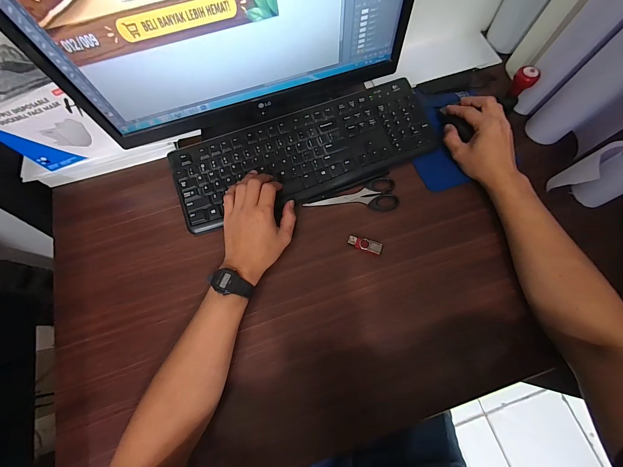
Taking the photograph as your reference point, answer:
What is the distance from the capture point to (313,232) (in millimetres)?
430

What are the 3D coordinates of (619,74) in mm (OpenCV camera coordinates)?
(420, -217, 364)

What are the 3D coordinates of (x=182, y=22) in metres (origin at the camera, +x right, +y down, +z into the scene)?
(-0.140, -0.228, 0.289)

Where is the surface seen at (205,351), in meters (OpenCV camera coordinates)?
(-0.128, 0.143, 0.325)

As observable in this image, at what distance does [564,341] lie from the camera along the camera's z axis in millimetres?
341

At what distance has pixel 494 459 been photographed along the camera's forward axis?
989 millimetres

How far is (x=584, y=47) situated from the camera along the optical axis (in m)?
0.383

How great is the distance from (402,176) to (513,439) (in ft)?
3.750

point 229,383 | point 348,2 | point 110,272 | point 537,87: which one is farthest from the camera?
point 537,87

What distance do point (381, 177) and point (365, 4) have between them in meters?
0.231

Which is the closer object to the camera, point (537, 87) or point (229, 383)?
point (229, 383)

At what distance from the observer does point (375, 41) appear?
0.381 m

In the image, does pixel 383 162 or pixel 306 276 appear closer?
pixel 306 276

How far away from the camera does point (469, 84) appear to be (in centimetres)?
52.1

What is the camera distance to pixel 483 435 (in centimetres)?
102.3

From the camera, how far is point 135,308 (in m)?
0.399

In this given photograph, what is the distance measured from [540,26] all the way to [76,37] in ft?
2.238

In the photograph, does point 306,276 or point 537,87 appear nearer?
point 306,276

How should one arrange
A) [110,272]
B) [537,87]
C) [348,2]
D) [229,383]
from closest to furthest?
[348,2] < [229,383] < [110,272] < [537,87]

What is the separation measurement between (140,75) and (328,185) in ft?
0.962

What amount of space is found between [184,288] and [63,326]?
17.4 cm

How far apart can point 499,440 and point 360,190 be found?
117.2cm

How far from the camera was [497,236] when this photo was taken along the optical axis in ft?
1.358
